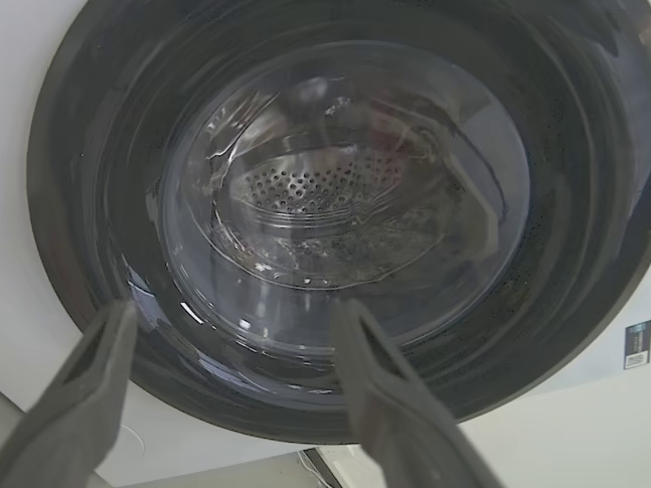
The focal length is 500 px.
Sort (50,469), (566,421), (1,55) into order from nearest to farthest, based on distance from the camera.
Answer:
1. (50,469)
2. (1,55)
3. (566,421)

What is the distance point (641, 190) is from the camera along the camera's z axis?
1.202 ft

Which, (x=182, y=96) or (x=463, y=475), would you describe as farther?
(x=182, y=96)

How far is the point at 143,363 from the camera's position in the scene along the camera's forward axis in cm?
42.4

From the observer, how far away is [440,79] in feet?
1.143

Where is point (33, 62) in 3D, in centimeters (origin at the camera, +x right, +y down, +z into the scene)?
(-20.2, -12.7, 30.8)

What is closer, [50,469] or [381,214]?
[50,469]

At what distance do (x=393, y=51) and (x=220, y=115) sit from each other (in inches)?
5.05

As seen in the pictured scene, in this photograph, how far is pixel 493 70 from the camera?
1.097 feet

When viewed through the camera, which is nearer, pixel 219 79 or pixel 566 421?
pixel 219 79

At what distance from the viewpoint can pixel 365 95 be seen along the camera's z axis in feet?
1.200

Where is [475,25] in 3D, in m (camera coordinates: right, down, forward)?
(0.089, -0.133, 0.313)

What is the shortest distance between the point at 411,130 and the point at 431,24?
0.088 metres

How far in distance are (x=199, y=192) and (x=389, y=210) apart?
16.6cm

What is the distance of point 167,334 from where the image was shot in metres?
0.425

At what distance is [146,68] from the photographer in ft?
0.990

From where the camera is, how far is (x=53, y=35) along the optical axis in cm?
30.0

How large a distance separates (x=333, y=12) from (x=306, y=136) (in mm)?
105

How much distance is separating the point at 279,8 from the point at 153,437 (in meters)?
0.511

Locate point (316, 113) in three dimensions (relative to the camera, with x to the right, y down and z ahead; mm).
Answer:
(-8, -100, 377)

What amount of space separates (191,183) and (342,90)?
140mm

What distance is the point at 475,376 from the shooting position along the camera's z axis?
475mm

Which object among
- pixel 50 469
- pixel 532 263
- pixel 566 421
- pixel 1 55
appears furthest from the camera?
pixel 566 421
